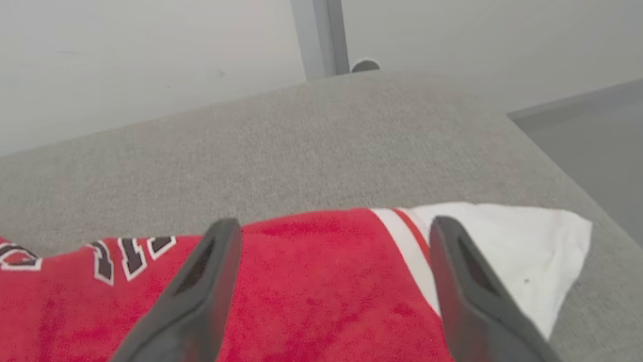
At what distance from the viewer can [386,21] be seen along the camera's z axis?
679 mm

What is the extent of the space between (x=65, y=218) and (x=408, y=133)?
9.88 inches

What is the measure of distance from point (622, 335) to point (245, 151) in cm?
26.0

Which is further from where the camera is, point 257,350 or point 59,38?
point 59,38

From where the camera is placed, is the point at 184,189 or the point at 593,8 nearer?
the point at 184,189

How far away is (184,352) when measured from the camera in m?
0.078

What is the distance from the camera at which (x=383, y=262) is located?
214 mm

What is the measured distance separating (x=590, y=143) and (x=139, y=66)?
0.781 metres

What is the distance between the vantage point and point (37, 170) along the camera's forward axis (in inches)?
14.68

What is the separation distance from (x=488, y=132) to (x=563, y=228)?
0.419 ft

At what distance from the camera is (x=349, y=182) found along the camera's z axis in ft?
1.039

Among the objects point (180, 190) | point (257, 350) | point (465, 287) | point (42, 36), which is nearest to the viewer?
point (465, 287)

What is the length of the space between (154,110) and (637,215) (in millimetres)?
734

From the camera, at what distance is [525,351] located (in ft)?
0.244

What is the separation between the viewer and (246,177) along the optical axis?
329mm

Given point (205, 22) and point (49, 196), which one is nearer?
point (49, 196)

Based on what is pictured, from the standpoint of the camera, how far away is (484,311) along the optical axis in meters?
0.082

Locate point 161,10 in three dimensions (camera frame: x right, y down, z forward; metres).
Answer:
(-0.181, -0.192, 0.516)

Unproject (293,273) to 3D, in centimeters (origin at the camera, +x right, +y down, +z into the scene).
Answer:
(-1.2, 4.1, 20.8)

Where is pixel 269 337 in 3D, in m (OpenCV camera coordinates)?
(-0.022, 0.065, 0.198)

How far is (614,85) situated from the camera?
0.891m

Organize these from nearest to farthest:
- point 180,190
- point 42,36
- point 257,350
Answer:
point 257,350
point 180,190
point 42,36

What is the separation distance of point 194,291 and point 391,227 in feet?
0.476
